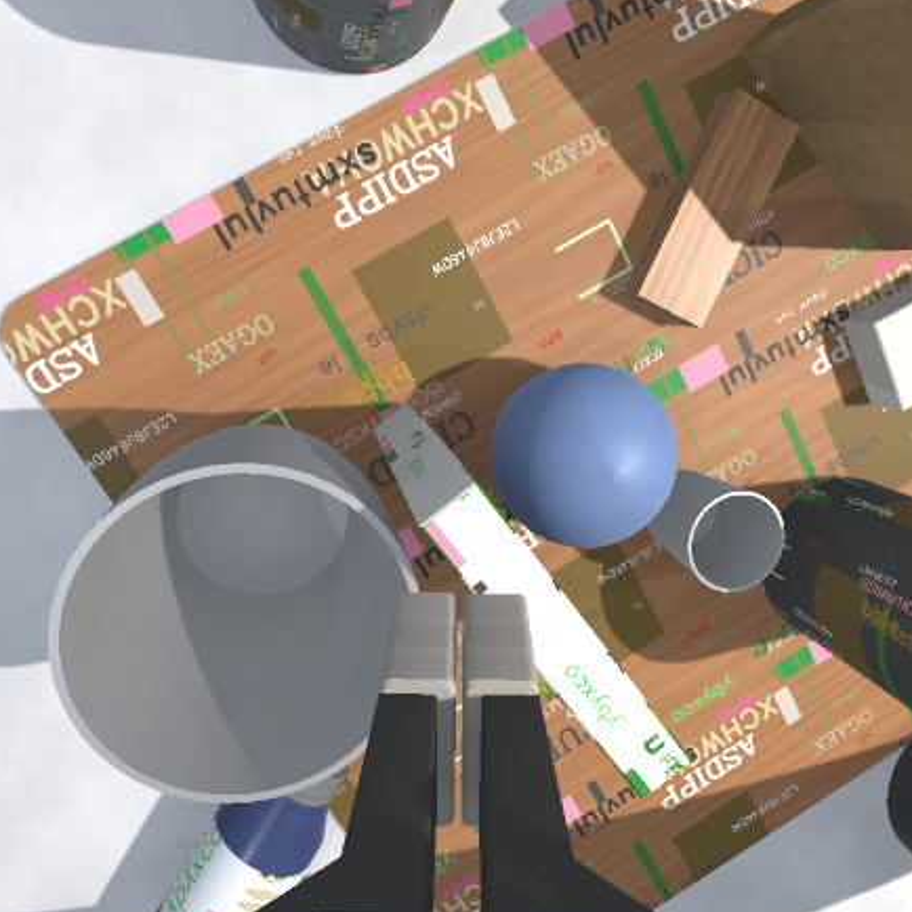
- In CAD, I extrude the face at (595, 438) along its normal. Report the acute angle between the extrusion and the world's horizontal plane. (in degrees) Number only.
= 65
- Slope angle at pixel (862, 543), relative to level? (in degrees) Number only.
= 90
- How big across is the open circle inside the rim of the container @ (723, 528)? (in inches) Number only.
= 1.5
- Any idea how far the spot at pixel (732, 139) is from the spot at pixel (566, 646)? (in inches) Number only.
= 8.2
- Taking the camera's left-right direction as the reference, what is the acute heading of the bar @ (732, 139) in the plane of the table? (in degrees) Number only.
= 64
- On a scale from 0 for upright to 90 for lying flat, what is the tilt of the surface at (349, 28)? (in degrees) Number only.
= 0
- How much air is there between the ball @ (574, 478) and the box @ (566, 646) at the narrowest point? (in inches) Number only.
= 0.2
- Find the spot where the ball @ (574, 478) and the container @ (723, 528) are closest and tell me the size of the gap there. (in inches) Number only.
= 0.5
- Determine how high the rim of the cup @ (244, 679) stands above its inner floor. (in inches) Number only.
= 4.3
